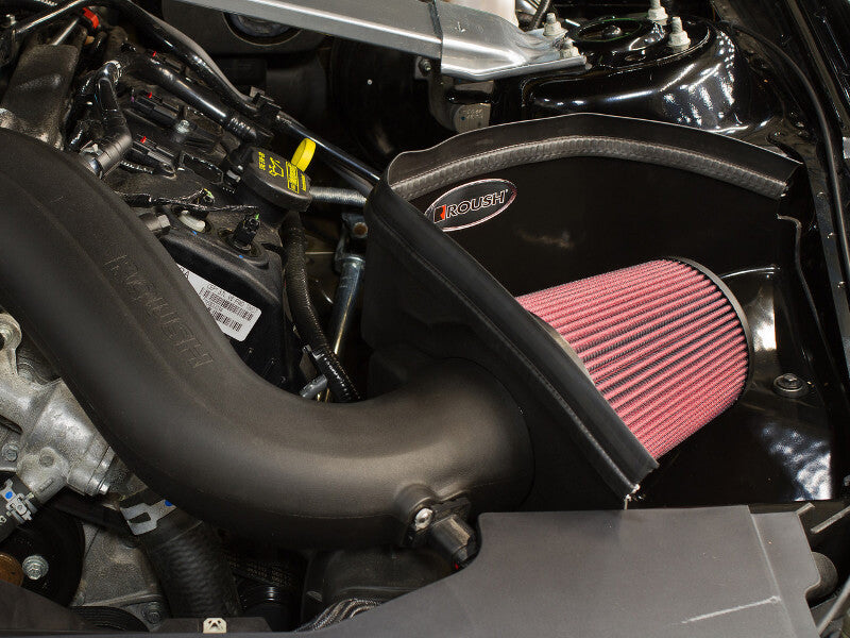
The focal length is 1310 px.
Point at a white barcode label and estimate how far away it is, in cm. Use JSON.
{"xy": [224, 306], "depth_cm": 117.3}
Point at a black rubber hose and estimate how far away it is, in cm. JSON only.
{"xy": [308, 312], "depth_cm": 126.8}
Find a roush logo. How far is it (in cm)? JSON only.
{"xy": [471, 204], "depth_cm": 115.5}
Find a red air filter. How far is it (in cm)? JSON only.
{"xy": [655, 345], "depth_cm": 105.2}
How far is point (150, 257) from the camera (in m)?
0.948
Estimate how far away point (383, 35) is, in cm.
119.9
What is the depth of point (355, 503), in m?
0.895
